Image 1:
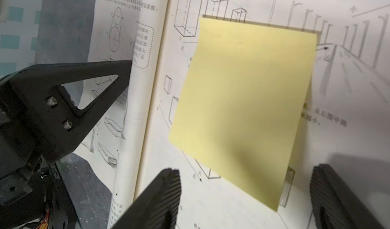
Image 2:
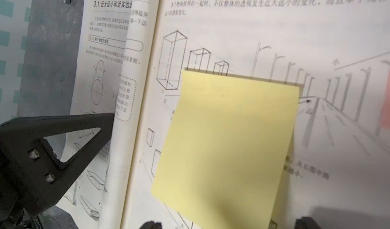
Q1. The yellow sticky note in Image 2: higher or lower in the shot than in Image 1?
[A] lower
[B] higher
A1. [A]

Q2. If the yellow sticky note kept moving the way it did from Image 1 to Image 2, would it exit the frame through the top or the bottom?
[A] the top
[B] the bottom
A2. [B]

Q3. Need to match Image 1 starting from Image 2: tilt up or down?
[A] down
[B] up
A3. [A]

